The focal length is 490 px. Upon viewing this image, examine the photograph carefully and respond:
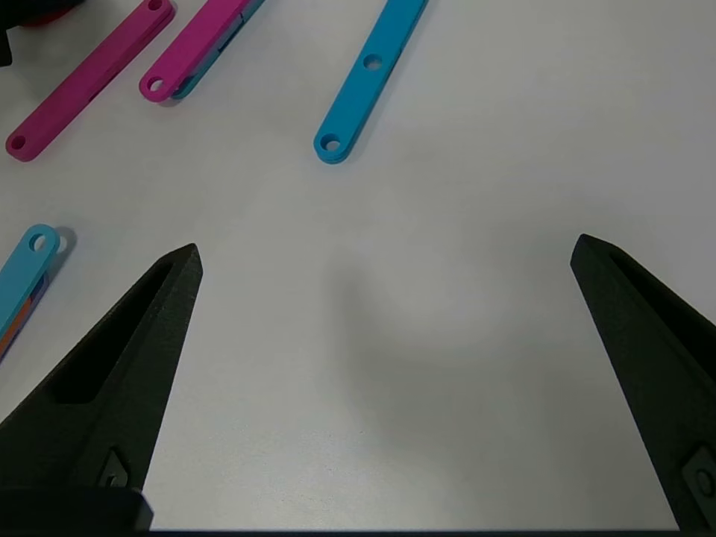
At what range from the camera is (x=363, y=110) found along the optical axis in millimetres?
242

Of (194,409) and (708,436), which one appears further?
(194,409)

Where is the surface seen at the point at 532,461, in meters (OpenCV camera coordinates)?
(0.069, 0.076, 0.192)

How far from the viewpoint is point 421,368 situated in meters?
0.21

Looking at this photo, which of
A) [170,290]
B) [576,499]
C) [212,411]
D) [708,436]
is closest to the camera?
[708,436]

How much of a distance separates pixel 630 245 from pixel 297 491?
0.581ft

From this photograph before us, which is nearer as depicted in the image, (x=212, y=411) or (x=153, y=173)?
(x=212, y=411)

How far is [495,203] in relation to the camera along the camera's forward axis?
0.744 feet

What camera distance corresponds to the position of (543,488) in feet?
0.62

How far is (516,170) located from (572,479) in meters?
0.14

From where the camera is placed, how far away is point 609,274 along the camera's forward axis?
0.342 ft

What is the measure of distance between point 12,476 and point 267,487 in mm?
152

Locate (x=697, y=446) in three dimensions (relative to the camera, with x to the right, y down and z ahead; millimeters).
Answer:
(54, 28, 78)

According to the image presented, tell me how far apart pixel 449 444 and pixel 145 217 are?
0.607 feet

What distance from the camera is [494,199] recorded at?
0.746 ft

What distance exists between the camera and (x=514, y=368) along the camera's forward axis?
0.20 m

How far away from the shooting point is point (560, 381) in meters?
0.20

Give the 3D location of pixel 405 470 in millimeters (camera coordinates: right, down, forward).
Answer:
(19, 83, 197)

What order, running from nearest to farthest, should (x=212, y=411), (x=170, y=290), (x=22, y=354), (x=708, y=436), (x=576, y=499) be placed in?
(x=708, y=436)
(x=170, y=290)
(x=576, y=499)
(x=212, y=411)
(x=22, y=354)

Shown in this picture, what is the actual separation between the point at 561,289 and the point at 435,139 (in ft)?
0.30

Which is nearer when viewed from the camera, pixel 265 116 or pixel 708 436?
pixel 708 436

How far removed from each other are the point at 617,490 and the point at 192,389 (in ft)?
0.59

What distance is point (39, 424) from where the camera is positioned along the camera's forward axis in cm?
7.1
